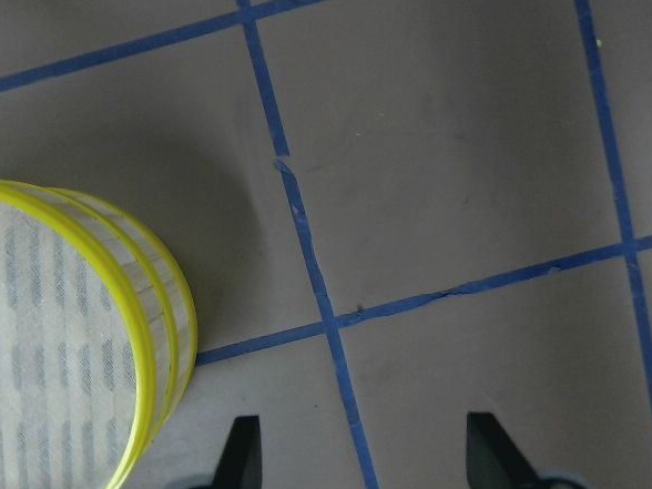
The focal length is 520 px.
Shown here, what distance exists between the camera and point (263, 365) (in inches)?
15.77

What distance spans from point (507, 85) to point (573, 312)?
0.589 ft

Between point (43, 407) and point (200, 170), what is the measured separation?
18.8 cm

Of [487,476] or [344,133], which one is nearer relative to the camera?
[487,476]

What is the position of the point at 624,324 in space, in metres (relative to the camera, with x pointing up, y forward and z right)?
(-0.062, 0.400, 0.232)

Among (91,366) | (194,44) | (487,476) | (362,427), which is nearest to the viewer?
(487,476)

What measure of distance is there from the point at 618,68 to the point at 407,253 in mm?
204

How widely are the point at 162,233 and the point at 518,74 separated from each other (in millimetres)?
288

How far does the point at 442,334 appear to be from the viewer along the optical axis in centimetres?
40.0

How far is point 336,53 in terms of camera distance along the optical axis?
1.234ft

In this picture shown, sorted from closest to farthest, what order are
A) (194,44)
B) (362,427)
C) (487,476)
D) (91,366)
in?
(487,476), (91,366), (194,44), (362,427)

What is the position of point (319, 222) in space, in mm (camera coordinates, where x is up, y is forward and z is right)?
(17, 389, -5)

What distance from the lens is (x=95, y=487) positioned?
312 mm

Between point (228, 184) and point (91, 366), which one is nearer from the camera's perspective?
point (91, 366)

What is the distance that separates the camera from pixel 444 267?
15.51 inches

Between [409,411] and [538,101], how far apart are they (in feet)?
0.837

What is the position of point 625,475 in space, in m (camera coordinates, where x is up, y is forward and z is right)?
(-0.187, 0.414, 0.243)

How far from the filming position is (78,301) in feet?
1.000

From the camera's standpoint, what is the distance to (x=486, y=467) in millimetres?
129

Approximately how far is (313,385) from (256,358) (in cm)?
4.9

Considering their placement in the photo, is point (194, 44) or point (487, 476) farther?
point (194, 44)

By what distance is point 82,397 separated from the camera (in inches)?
12.24

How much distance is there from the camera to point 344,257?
1.287 ft
